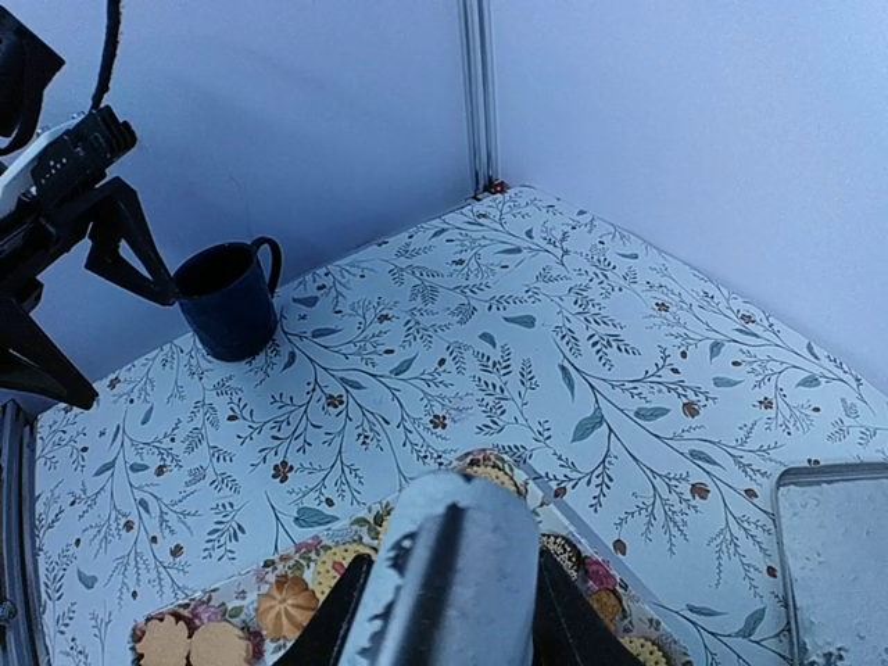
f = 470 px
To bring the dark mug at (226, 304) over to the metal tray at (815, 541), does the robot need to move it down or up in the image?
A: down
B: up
A
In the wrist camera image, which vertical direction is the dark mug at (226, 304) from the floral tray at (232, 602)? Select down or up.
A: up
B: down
A
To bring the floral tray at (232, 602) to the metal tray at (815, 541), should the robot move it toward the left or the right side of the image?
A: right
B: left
A
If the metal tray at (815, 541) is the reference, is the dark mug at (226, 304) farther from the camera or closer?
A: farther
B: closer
A
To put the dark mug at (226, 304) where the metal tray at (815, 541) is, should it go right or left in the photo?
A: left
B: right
B
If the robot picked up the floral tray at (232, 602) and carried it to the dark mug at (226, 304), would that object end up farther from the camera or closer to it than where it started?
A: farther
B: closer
A
